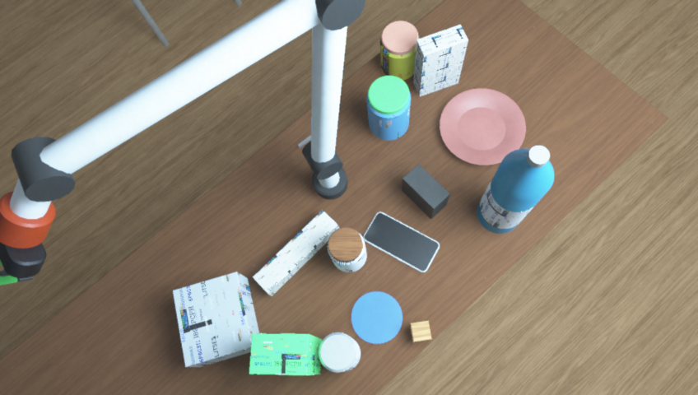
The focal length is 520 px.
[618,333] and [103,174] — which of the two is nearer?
[618,333]

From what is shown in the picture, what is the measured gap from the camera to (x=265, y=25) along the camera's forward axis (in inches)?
23.02

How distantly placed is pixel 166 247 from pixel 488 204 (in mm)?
669

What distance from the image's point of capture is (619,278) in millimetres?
1871

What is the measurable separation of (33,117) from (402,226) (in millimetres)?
1972

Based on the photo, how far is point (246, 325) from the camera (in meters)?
0.958

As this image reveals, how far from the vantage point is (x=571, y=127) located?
43.83 inches

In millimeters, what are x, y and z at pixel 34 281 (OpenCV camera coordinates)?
(-1240, 333, 2041)

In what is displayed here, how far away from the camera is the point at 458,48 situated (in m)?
1.028

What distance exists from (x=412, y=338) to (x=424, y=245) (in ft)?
0.613

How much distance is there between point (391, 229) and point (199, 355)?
44.2cm

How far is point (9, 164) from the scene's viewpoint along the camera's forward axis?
2213mm

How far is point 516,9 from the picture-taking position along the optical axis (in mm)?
1215

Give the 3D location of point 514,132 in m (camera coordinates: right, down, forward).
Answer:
(0.354, -0.138, 1.108)

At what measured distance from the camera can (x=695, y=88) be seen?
207.5 centimetres

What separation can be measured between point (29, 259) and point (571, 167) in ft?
3.240

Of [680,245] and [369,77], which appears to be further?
[680,245]

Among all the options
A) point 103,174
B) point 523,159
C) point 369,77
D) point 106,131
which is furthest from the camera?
point 103,174

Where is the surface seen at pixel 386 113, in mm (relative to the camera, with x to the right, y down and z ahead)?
(74, -165, 1021)

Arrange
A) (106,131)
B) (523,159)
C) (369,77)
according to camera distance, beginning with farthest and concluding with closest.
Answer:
(369,77)
(523,159)
(106,131)

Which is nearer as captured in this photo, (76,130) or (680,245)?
(76,130)

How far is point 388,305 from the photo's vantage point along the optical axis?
102.3 centimetres

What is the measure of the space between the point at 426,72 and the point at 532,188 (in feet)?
1.240
